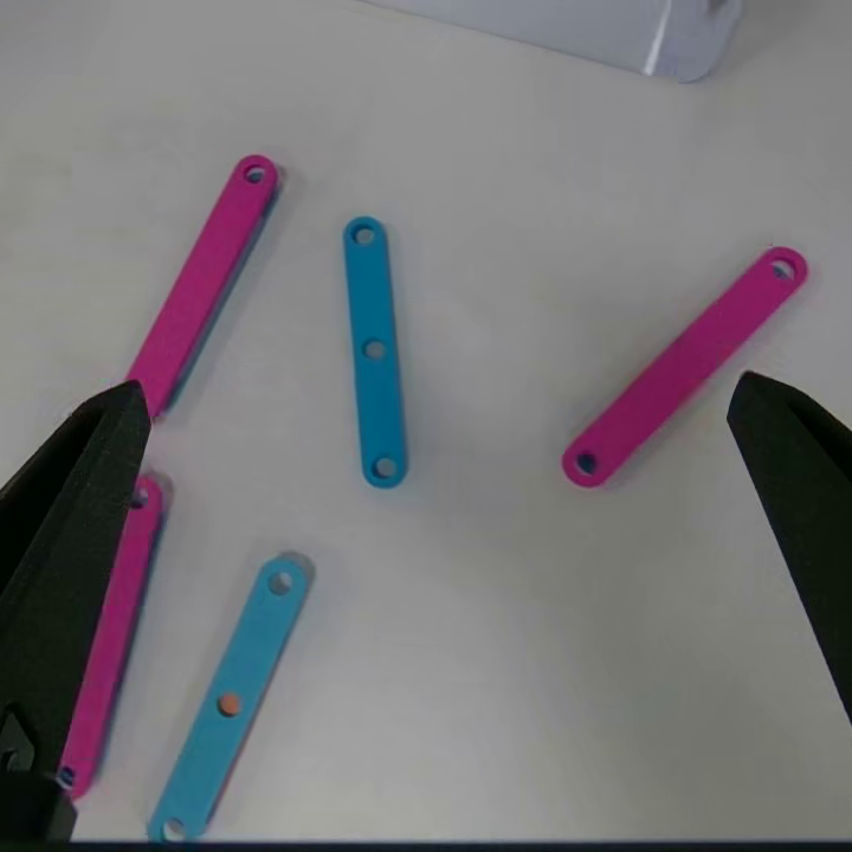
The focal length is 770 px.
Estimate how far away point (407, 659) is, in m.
0.306
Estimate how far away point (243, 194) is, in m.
0.337
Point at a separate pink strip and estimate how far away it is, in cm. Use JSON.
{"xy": [188, 311], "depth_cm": 32.9}
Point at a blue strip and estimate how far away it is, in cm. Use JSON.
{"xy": [367, 258], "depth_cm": 33.0}
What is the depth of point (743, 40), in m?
0.349
